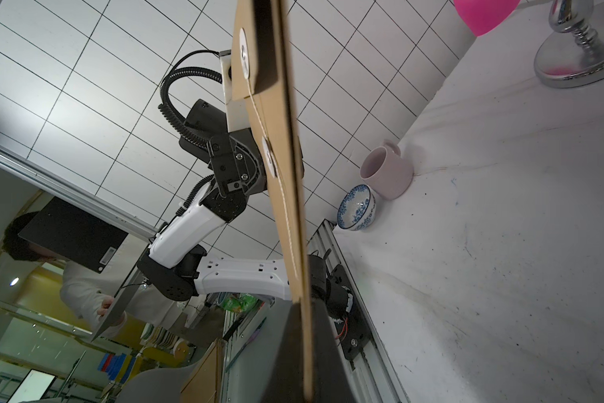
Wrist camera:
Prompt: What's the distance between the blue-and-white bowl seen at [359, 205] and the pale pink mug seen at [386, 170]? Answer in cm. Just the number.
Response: 14.1

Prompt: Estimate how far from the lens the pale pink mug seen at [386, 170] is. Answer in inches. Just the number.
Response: 24.6

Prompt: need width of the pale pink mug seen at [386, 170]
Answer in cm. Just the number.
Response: 12.4

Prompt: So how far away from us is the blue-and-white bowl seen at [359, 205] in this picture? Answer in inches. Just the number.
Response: 28.5

